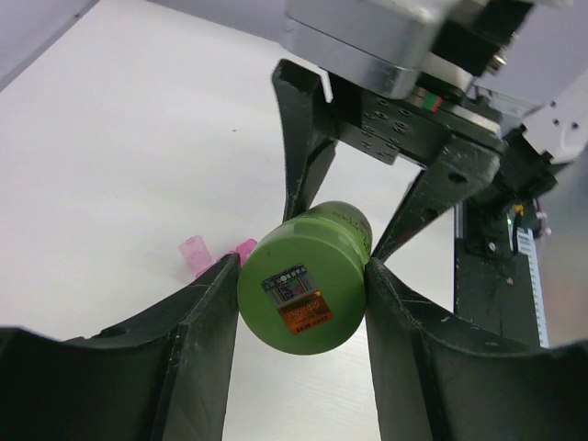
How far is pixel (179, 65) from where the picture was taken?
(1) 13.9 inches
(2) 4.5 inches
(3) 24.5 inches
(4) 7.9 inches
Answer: 3
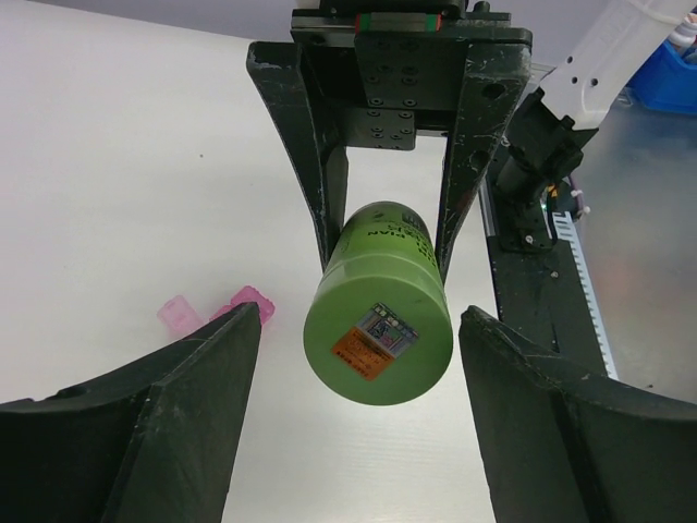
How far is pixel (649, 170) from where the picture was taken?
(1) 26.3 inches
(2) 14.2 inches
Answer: 1
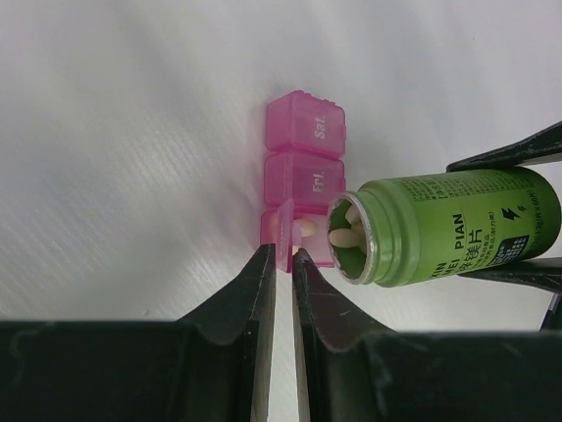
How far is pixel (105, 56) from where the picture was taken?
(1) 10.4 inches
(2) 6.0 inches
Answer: 2
